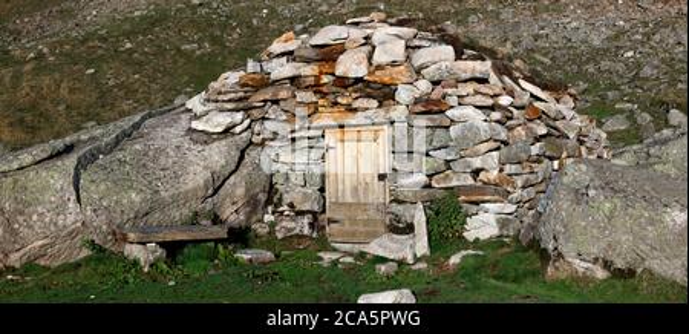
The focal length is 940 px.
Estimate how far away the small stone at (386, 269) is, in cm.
1387.5
